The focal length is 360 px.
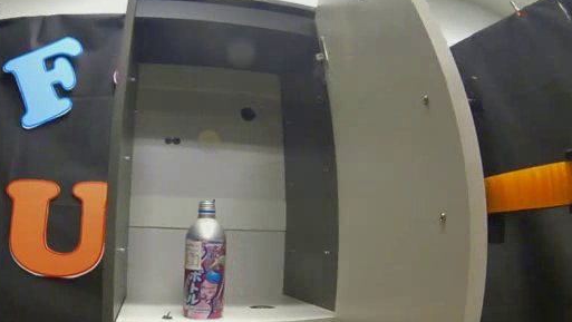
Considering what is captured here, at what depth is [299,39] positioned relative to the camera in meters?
0.67

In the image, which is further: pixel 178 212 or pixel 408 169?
pixel 178 212

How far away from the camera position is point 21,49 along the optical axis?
2.958ft

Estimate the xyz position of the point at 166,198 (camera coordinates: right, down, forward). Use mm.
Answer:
(-248, 89, 711)

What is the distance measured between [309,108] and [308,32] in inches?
6.70

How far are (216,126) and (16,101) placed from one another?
652mm

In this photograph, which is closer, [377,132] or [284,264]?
[377,132]

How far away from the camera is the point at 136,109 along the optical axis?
75.6 centimetres

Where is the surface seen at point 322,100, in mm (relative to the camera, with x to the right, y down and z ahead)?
(72, -125, 652)

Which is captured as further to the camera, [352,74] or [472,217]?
[352,74]

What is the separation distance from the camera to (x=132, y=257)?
25.57 inches

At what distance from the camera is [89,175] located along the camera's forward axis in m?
0.85

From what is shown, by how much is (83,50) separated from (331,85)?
0.86m

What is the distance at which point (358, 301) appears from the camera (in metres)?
0.46

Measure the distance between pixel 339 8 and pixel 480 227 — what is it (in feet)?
1.51

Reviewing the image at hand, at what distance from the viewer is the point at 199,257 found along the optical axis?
479mm

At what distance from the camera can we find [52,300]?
68.2 cm
